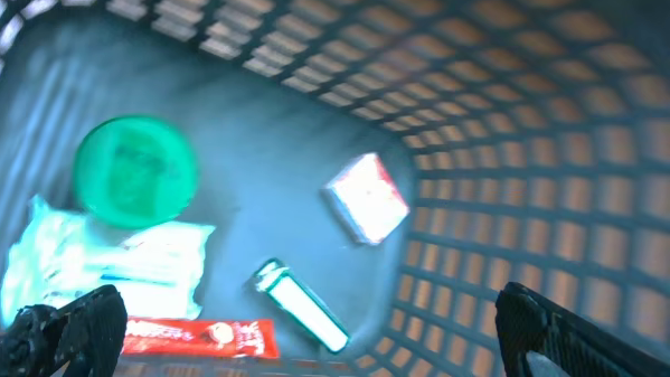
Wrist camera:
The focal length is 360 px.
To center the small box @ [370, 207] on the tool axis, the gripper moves 5cm to the right and 11cm down.
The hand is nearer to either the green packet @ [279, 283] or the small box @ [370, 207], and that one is the green packet.
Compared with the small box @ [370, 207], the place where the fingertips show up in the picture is lower.
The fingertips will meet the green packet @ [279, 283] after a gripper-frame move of 3cm to the left, 13cm down and 15cm forward.
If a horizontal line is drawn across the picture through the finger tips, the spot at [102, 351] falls below it.
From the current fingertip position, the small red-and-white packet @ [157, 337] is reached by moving 11cm to the left, 13cm down and 10cm forward.
